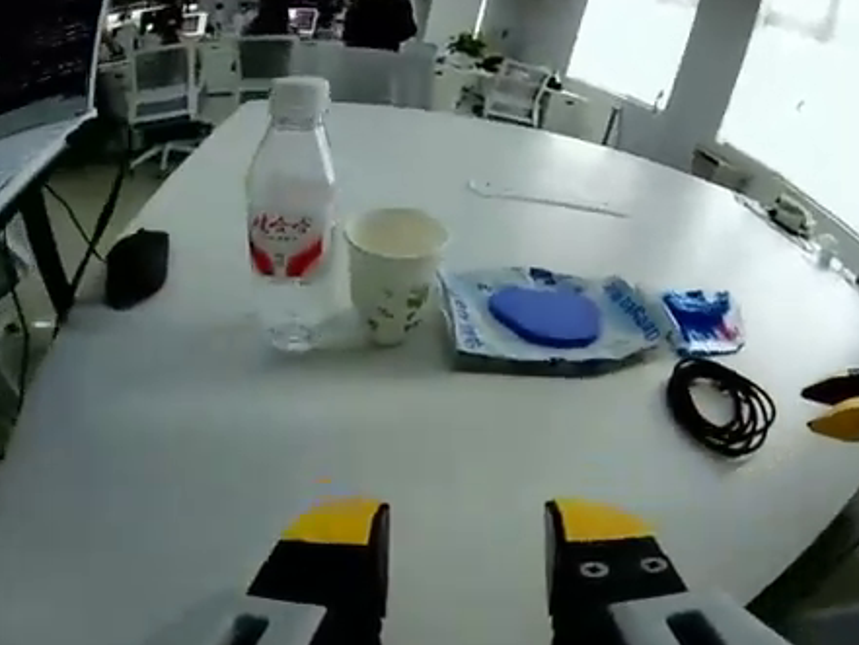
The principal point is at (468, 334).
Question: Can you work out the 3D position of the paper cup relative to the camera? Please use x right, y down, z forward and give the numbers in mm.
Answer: (-44, -31, 244)

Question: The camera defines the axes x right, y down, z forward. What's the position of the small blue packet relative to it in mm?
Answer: (262, -3, 407)

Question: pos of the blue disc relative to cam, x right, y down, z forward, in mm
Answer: (64, -4, 343)

